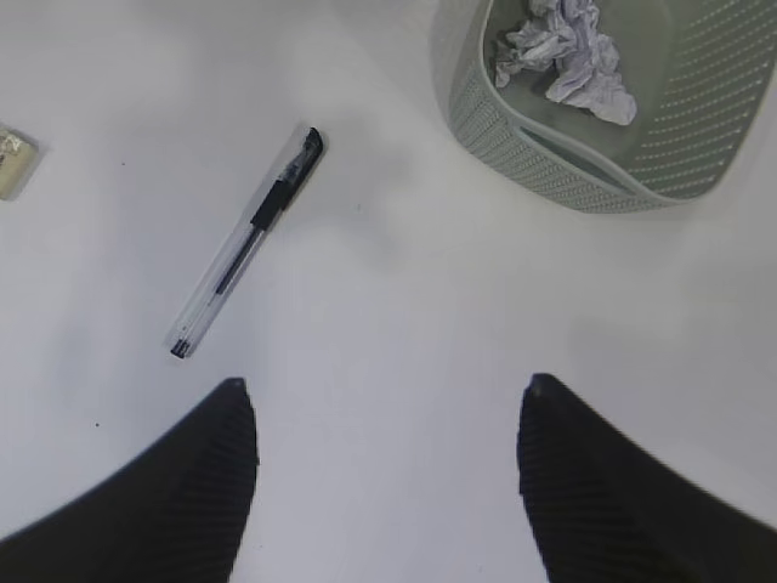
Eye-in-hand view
### How much do the fingers need to go left or right to get in line with the eraser near (x=13, y=162)?
To line the gripper up with the eraser near (x=13, y=162), it needs to move 19 cm to the left.

### if the hand moves 9 cm straight ahead, does it still fall short of the eraser near (x=13, y=162)
Yes.

